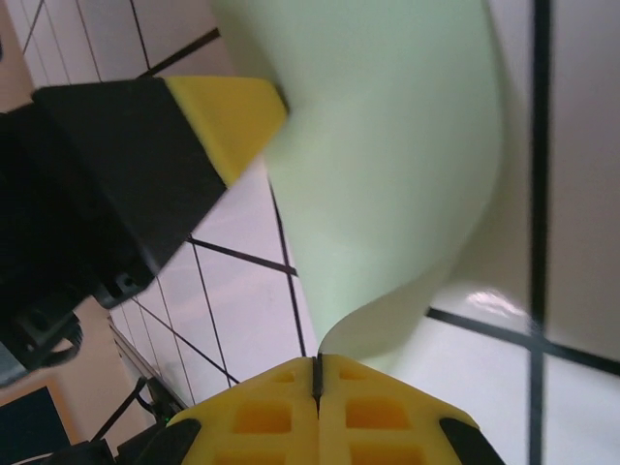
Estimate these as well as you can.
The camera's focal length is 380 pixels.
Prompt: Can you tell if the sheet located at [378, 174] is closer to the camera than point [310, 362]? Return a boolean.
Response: False

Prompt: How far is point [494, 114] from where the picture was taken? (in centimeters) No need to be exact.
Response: About 8 centimeters.

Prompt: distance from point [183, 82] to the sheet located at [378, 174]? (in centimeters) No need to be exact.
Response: Roughly 6 centimeters.

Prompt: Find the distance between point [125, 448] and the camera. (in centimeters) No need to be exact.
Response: About 39 centimeters from the camera.

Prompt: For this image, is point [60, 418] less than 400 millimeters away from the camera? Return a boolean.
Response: False

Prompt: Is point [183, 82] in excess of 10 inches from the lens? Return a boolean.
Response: False

